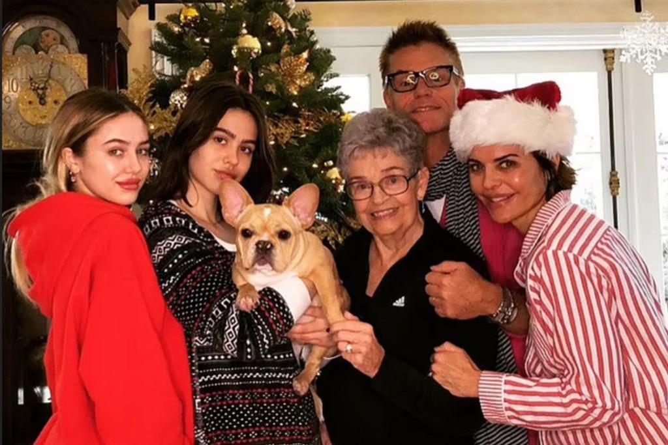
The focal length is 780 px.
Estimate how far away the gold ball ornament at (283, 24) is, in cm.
333.0
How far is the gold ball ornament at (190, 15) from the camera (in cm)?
340.4
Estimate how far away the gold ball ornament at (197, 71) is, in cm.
319.1
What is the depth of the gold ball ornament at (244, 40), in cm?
317.6
